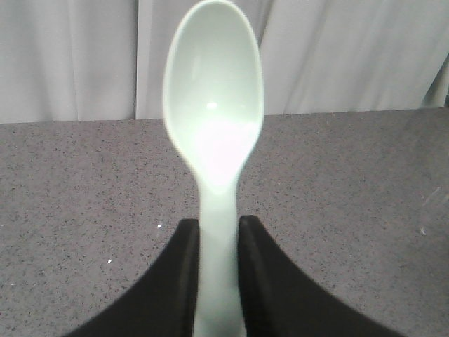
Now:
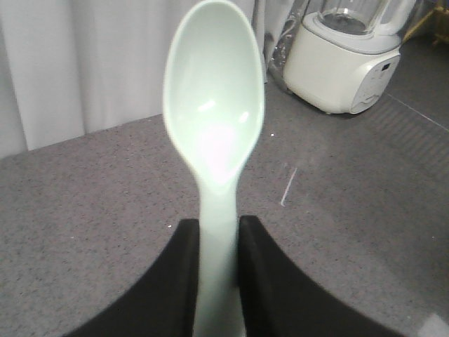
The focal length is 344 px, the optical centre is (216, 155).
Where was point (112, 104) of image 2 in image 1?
[310, 95]
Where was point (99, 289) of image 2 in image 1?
[302, 225]
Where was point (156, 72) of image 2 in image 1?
[355, 75]
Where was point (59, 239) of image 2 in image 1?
[270, 182]
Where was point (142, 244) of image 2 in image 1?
[333, 205]
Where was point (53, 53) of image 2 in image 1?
[296, 43]
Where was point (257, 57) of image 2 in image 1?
moved
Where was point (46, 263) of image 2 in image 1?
[262, 195]
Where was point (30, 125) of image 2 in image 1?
hidden
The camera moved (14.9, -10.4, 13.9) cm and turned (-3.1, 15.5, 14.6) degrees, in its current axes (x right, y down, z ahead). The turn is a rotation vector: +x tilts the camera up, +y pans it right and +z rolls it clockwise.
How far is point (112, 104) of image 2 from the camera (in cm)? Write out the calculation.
In image 1: (310, 95)
Lens distortion: small
Without the rotation = (310, 95) rotated by (3.1, -15.5, -14.6) degrees = (196, 68)
Parallax in x = 196 - 112 = 84 px
Pixels from centre = 196 - 216 = -20 px
Depth = (focal length · move right - pixels from centre · move ahead) / parallax = (344 · 14.9 - (-20) · 13.9) / 84 = (5125.6 - (-278)) / 84 = 5403.6 / 84 = 64.3 cm
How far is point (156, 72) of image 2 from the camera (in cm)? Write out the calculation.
In image 1: (355, 75)
Lens distortion: small
Without the rotation = (355, 75) rotated by (3.1, -15.5, -14.6) degrees = (232, 41)
Parallax in x = 232 - 156 = 76 px
Pixels from centre = 232 - 216 = 16 px
Depth = (focal length · move right - pixels from centre · move ahead) / parallax = (344 · 14.9 - 16 · 13.9) / 76 = (5125.6 - 222.4) / 76 = 4903.2 / 76 = 64.5 cm
